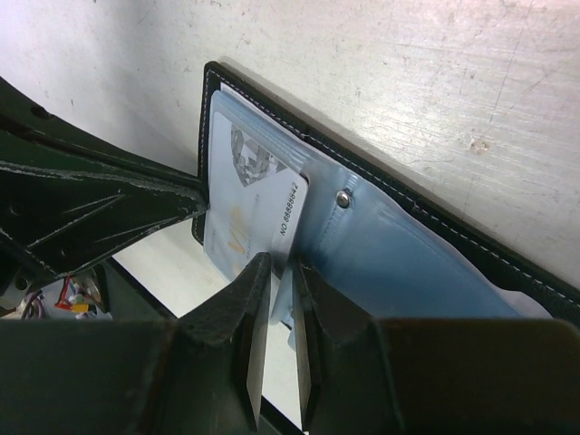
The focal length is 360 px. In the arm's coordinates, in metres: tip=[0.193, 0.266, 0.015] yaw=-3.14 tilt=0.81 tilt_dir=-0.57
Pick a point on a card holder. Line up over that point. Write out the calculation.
Card holder: pixel (381, 197)
Going straight down, the gripper lands at: (281, 261)
Gap right in the picture ≈ 0.039 m
Gap up in the picture ≈ 0.039 m
Picture right, in the arm's axes = (cos(yaw), sin(yaw)) = (cos(-3.14), sin(-3.14)) = (-1.000, -0.002)
Picture up, in the arm's axes = (-sin(yaw), cos(yaw)) = (0.002, -1.000)
Move = gap right × picture right + gap up × picture up = 0.039 × (-1.000, -0.002) + 0.039 × (0.002, -1.000) = (-0.039, -0.039) m
Target = tip + move = (0.193, 0.266) + (-0.039, -0.039) = (0.154, 0.227) m
Length of the move = √((-0.039)² + (-0.039)²) = 0.055 m
Already lined up (within 0.02 m)? 0.055 ≥ 0.02, so no
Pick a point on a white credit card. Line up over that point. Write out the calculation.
White credit card: pixel (256, 194)
Going straight down, the gripper lands at: (281, 261)
Gap right in the picture ≈ -0.012 m
Gap up in the picture ≈ 0.027 m
Picture right, in the arm's axes = (cos(yaw), sin(yaw)) = (cos(-3.14), sin(-3.14)) = (-1.000, -0.002)
Picture up, in the arm's axes = (-sin(yaw), cos(yaw)) = (0.002, -1.000)
Move = gap right × picture right + gap up × picture up = -0.012 × (-1.000, -0.002) + 0.027 × (0.002, -1.000) = (0.012, -0.027) m
Target = tip + move = (0.193, 0.266) + (0.012, -0.027) = (0.205, 0.239) m
Length of the move = √(0.012² + (-0.027)²) = 0.030 m
Already lined up (within 0.02 m)? 0.030 ≥ 0.02, so no
